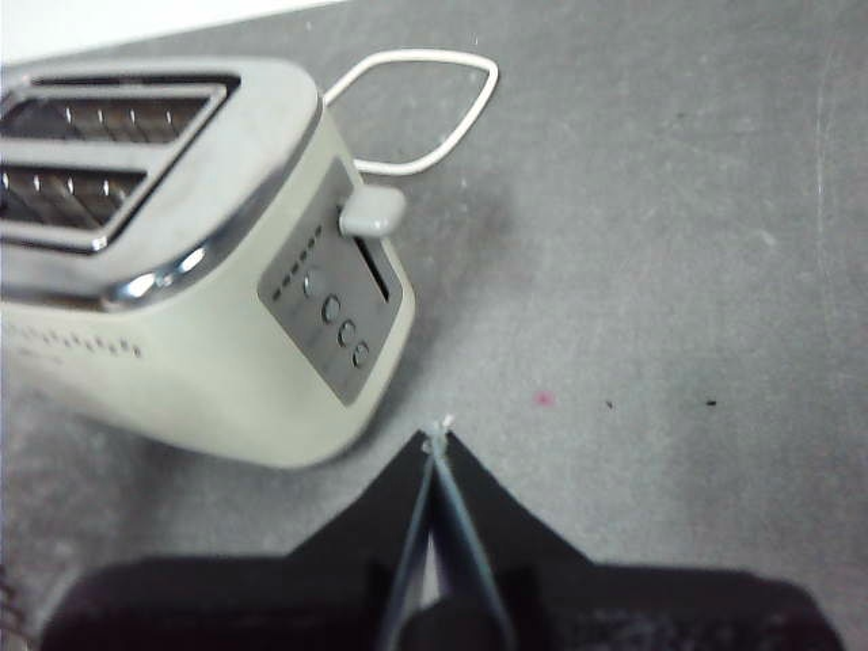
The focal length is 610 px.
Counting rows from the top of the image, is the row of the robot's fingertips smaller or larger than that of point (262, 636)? The row number is smaller for the robot's fingertips.
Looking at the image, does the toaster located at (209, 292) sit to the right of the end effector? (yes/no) no
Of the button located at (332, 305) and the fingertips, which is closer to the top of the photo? The button located at (332, 305) is nearer the top of the photo than the fingertips.
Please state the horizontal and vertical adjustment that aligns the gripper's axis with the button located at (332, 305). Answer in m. Move 0.054 m to the left and 0.028 m down.
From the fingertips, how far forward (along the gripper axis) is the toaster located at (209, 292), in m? 0.111 m ahead.
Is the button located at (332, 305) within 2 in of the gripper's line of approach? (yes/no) no
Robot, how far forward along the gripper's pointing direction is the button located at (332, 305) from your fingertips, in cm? 16.7 cm.
